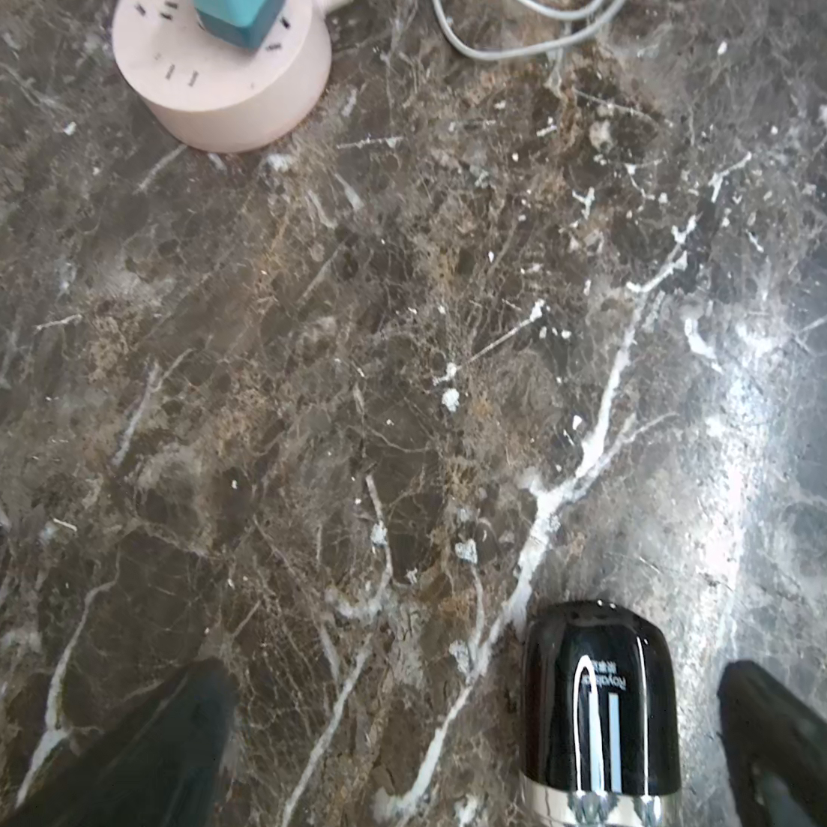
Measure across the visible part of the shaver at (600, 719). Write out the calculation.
Physical size ≈ 5.4 cm
Opposite edges: (523, 718), (676, 720)
Size in the image = √((676 - 523)² + (720 - 718)²) = 153 px
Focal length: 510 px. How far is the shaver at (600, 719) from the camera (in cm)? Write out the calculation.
Distance from the camera = focal length × physical size / size in the image = 510 × 5.4 / 153 = 18.0 cm
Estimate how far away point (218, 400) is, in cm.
23.8
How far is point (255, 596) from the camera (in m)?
0.220
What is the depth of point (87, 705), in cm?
21.5
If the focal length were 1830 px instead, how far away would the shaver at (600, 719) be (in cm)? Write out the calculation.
Distance from the camera = focal length × physical size / size in the image = 1830 × 5.4 / 153 = 64.6 cm
